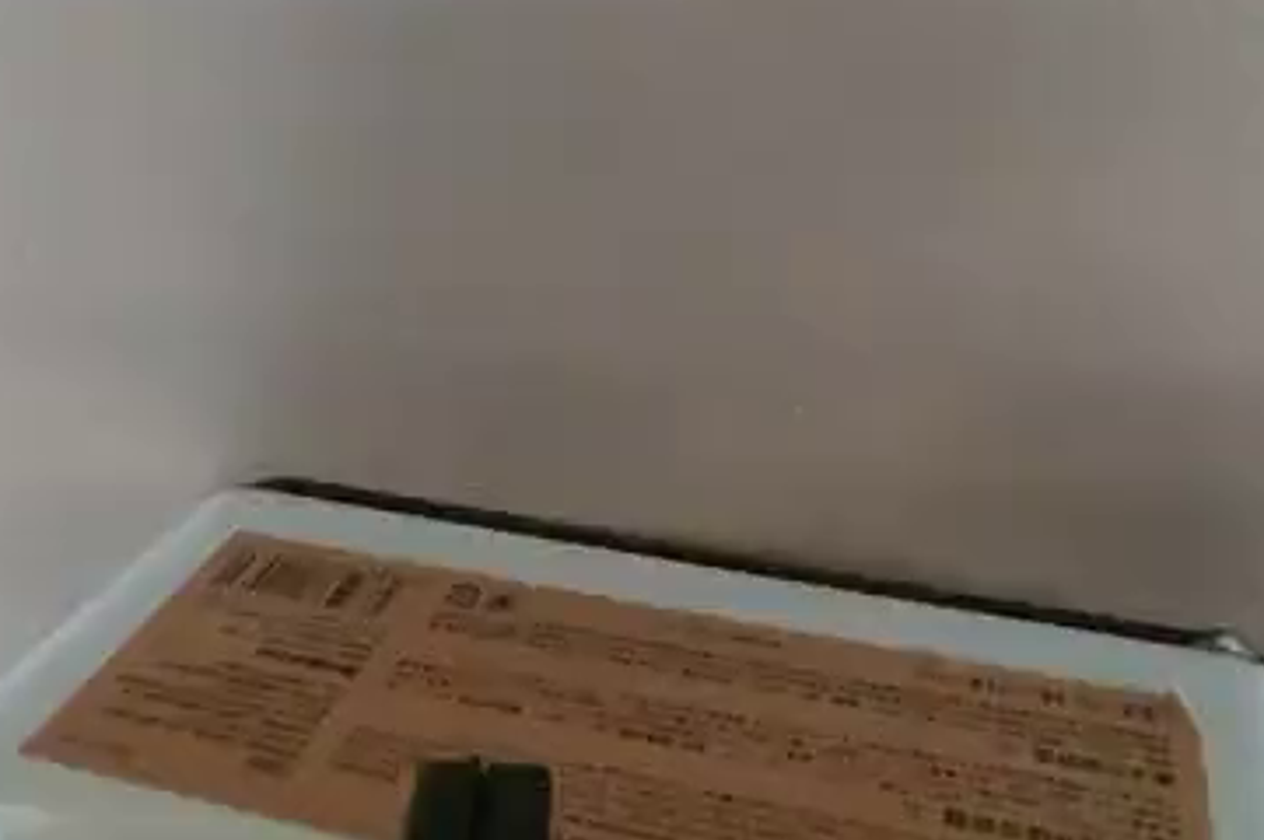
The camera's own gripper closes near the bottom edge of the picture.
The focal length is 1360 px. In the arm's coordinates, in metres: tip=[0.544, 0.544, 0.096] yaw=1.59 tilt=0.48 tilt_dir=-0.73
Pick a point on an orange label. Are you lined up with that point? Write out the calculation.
Orange label: pixel (667, 722)
Going straight down, the gripper lands at: (690, 453)
Error right in the image ≈ 0.010 m
Error up in the image ≈ -0.014 m
Image right, in the arm's axes = (cos(yaw), sin(yaw)) = (cos(1.59), sin(1.59)) = (-0.019, 1.000)
Image up, in the arm's axes = (-sin(yaw), cos(yaw)) = (-1.000, -0.019)
Move = error right · image right + error up · image up = 0.010 · (-0.019, 1.000) + (-0.014) · (-1.000, -0.019) = (0.014, 0.010) m
Goal = tip + move = (0.544, 0.544) + (0.014, 0.010) = (0.558, 0.554) m
Distance to move = √(0.014² + 0.010²) = 0.017 m
Lined up (within 0.02 m)? 0.017 < 0.02, so yes
